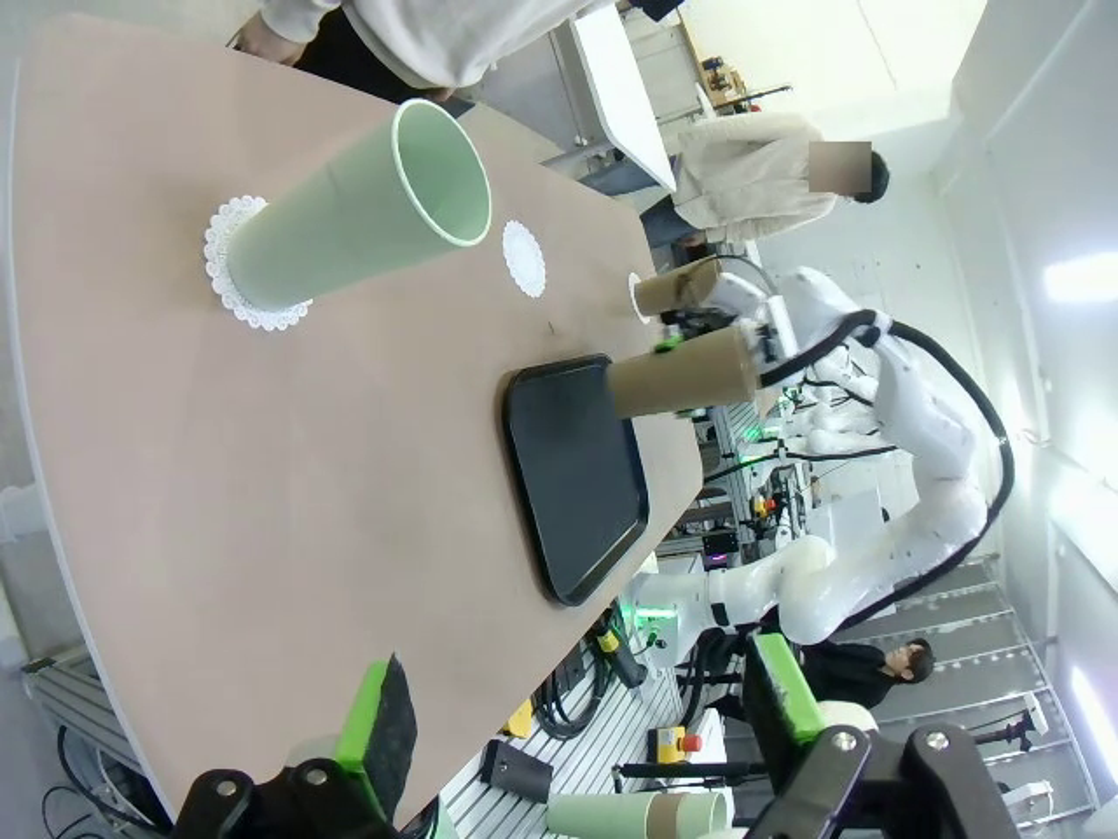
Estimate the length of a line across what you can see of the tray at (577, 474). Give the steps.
Actual size ≈ 26.5 cm
Edges: (551, 364), (604, 576)
Size in pixels = √((604 − 551)² + (576 − 364)²) = 219 px
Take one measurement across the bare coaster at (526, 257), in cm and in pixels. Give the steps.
Actual size ≈ 9.8 cm
Edges: (510, 221), (538, 296)
Size in pixels = √((538 − 510)² + (296 − 221)²) = 80 px
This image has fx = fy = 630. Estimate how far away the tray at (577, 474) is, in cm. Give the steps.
Distance = focal length × actual size ÷ size in pixels = 630 × 26.5 ÷ 219 = 76.2 cm
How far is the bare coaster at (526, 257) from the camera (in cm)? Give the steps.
Distance = focal length × actual size ÷ size in pixels = 630 × 9.8 ÷ 80 = 77.2 cm
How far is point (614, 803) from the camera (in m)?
0.765
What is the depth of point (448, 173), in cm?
35.7
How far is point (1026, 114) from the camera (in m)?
2.481
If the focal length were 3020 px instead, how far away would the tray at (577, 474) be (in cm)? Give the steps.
Distance = focal length × actual size ÷ size in pixels = 3020 × 26.5 ÷ 219 = 365.4 cm
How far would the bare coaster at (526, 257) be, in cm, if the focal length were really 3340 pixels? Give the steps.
Distance = focal length × actual size ÷ size in pixels = 3340 × 9.8 ÷ 80 = 409.2 cm
